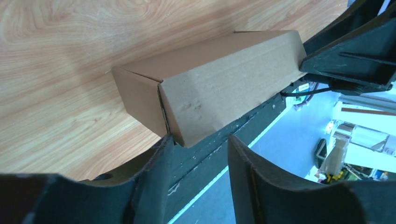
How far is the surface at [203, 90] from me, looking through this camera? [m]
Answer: 0.148 m
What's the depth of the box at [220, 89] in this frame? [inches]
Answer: 6.2 in
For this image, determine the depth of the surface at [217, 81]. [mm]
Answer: 155 mm
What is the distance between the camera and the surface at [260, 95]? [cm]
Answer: 18.1 cm
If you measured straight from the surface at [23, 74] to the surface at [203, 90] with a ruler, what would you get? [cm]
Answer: 13.9 cm
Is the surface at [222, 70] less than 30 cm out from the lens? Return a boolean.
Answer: true
